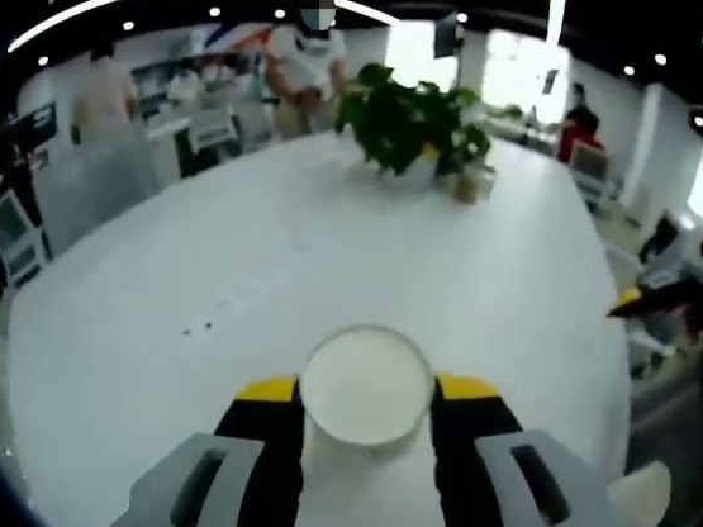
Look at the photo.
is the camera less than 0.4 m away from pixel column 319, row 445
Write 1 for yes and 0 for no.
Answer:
1
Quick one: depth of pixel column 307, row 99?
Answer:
Approx. 1.055 m.
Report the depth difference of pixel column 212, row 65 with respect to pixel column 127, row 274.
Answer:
Approx. 2.842 m.
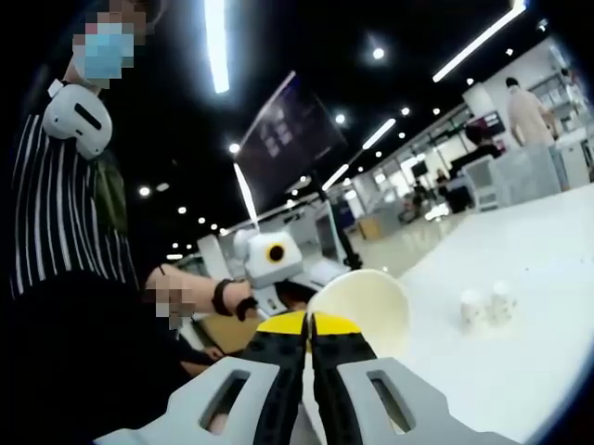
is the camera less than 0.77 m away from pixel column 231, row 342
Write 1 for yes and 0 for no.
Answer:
0
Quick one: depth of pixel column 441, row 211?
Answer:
Approx. 4.082 m.
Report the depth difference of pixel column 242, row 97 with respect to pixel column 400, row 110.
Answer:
Approx. -1.481 m.
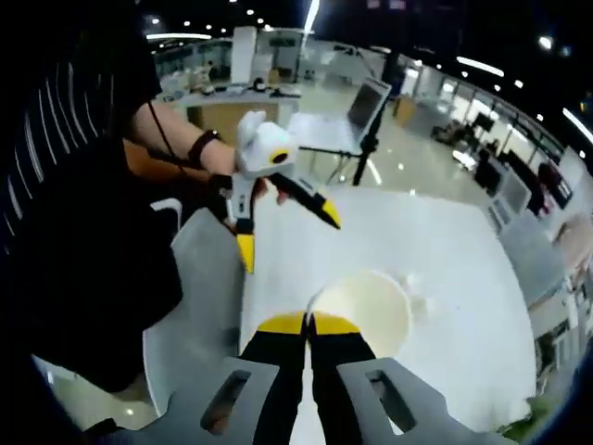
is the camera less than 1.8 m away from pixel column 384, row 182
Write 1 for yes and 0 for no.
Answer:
0
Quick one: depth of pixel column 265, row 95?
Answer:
Approx. 1.642 m.
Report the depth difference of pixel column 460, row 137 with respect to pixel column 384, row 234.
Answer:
Approx. 2.906 m.
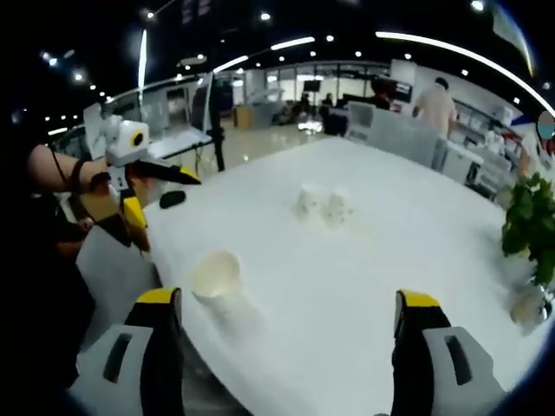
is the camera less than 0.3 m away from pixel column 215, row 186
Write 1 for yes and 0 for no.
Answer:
0
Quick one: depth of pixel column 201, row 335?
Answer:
Approx. 0.212 m.
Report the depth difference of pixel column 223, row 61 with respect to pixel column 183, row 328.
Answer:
Approx. 3.555 m.
